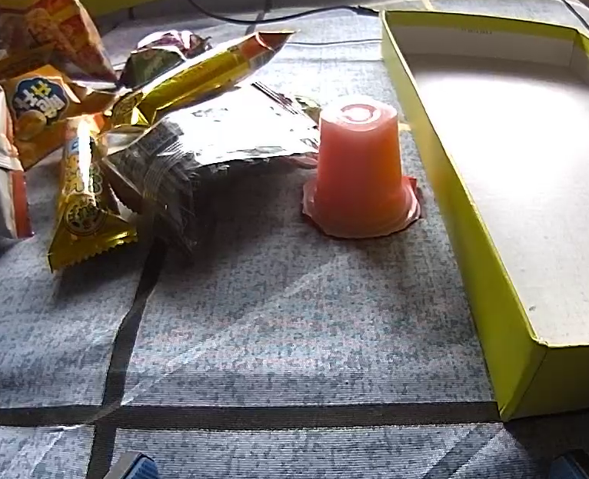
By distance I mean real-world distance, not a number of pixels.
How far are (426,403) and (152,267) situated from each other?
10.7cm

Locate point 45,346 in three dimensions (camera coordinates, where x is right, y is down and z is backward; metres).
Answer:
(-0.087, 0.033, -0.146)

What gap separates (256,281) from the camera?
15.9cm

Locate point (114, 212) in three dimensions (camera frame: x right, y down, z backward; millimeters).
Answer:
(-72, -13, -181)

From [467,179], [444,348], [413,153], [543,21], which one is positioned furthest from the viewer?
[543,21]

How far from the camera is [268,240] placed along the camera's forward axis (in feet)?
0.574

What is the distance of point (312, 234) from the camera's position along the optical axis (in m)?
0.177

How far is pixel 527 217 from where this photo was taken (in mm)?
169

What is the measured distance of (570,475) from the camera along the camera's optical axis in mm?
83

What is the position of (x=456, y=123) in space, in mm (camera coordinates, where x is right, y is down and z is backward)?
(81, -62, -230)

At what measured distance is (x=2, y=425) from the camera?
0.122 meters

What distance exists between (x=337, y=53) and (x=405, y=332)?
0.824ft

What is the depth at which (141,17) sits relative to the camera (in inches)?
19.03

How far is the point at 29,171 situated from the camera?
24.6 centimetres

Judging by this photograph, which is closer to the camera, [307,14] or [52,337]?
[52,337]

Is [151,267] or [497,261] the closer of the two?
[497,261]

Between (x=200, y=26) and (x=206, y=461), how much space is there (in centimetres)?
40.0

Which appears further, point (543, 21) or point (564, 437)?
point (543, 21)

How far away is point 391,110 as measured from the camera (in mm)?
164

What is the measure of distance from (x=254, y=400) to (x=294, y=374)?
14 mm

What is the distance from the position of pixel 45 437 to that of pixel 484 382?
0.427 feet

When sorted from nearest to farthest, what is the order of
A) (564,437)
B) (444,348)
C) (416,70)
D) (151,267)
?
(564,437) → (444,348) → (151,267) → (416,70)

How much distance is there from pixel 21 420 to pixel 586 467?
0.521 ft
